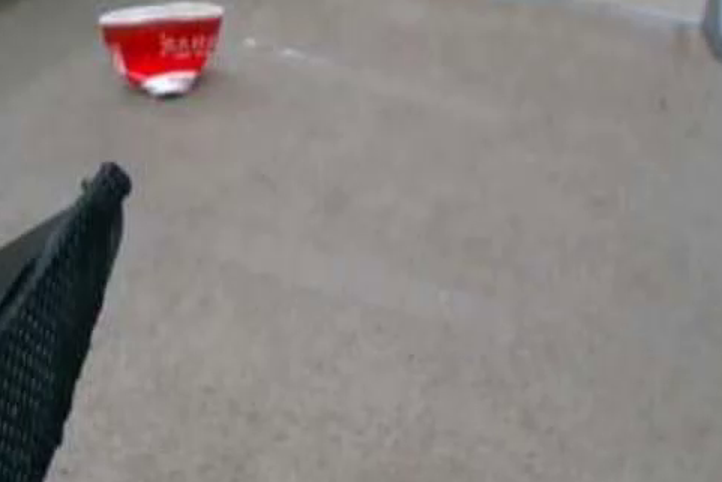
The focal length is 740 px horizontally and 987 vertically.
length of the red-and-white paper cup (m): 0.134
